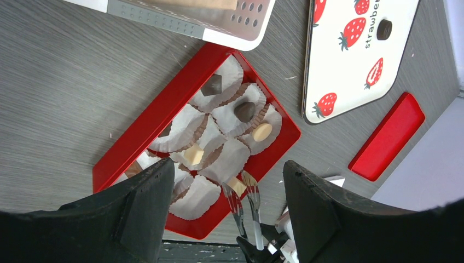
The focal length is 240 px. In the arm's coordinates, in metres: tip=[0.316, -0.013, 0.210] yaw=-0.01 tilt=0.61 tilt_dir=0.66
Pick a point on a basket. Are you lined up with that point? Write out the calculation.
Basket: pixel (245, 24)
Spot straight below the gripper: (155, 82)
Offset right in the image ≈ 0.094 m
Offset up in the image ≈ 0.067 m
Image right, in the arm's axes = (cos(yaw), sin(yaw)) = (cos(-0.01), sin(-0.01)) = (1.000, -0.010)
Image up, in the arm's axes = (-sin(yaw), cos(yaw)) = (0.010, 1.000)
Move = offset right × image right + offset up × image up = 0.094 × (1.000, -0.010) + 0.067 × (0.010, 1.000) = (0.095, 0.066) m
Target = tip + move = (0.316, -0.013) + (0.095, 0.066) = (0.411, 0.053) m
Length of the move = √(0.095² + 0.066²) = 0.116 m
Lined up (within 0.02 m)? 0.116 ≥ 0.02, so no
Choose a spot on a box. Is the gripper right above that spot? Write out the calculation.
Box: pixel (152, 121)
Spot straight below the gripper: (155, 82)
Offset right in the image ≈ -0.018 m
Offset up in the image ≈ -0.036 m
Image right, in the arm's axes = (cos(yaw), sin(yaw)) = (cos(-0.01), sin(-0.01)) = (1.000, -0.010)
Image up, in the arm's axes = (-sin(yaw), cos(yaw)) = (0.010, 1.000)
Move = offset right × image right + offset up × image up = -0.018 × (1.000, -0.010) + (-0.036) × (0.010, 1.000) = (-0.018, -0.036) m
Target = tip + move = (0.316, -0.013) + (-0.018, -0.036) = (0.298, -0.049) m
Length of the move = √((-0.018)² + (-0.036)²) = 0.040 m
Lined up (within 0.02 m)? 0.040 ≥ 0.02, so no
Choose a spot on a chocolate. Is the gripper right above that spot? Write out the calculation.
Chocolate: pixel (244, 110)
Spot straight below the gripper: (155, 82)
Offset right in the image ≈ 0.121 m
Offset up in the image ≈ -0.058 m
Image right, in the arm's axes = (cos(yaw), sin(yaw)) = (cos(-0.01), sin(-0.01)) = (1.000, -0.010)
Image up, in the arm's axes = (-sin(yaw), cos(yaw)) = (0.010, 1.000)
Move = offset right × image right + offset up × image up = 0.121 × (1.000, -0.010) + (-0.058) × (0.010, 1.000) = (0.120, -0.059) m
Target = tip + move = (0.316, -0.013) + (0.120, -0.059) = (0.436, -0.072) m
Length of the move = √(0.120² + (-0.059)²) = 0.134 m
Lined up (within 0.02 m)? 0.134 ≥ 0.02, so no
